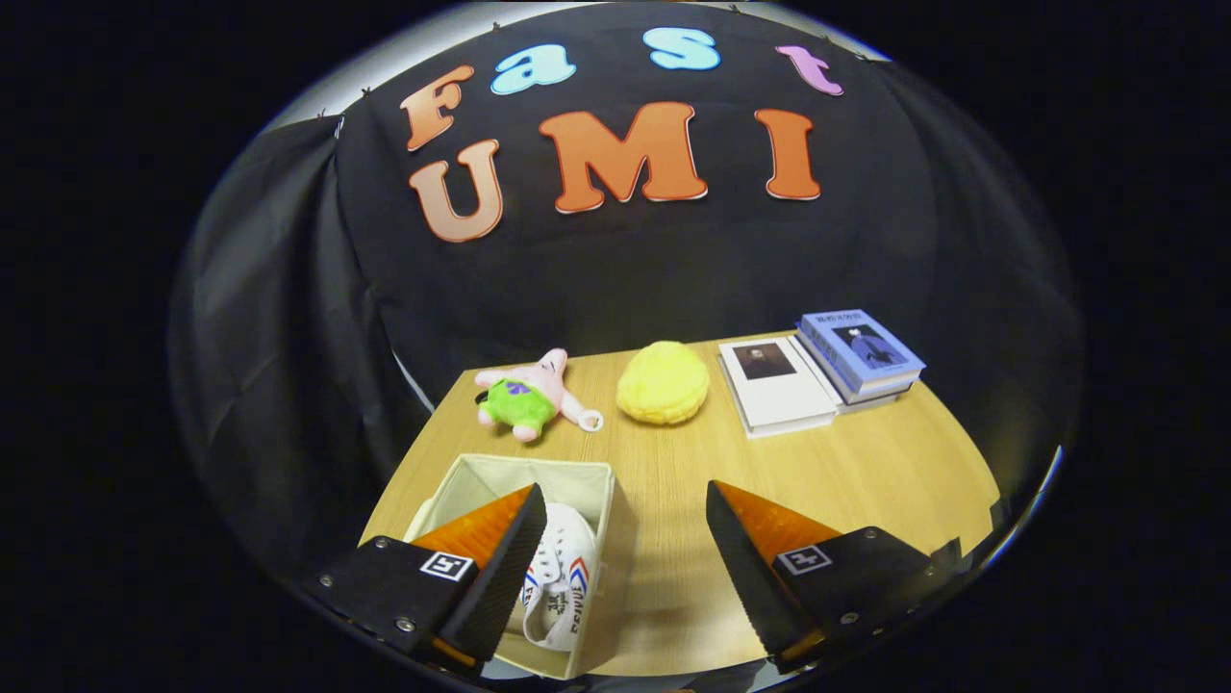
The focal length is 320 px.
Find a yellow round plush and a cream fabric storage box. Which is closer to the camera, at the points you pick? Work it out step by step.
Yellow round plush: at (665, 383), depth ≈ 48.6 cm
Cream fabric storage box: at (576, 476), depth ≈ 29.0 cm
Comparison: 29.0 < 48.6
Closer to the camera: cream fabric storage box
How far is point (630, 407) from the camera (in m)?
0.504
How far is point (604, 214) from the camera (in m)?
0.660
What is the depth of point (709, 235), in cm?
67.7
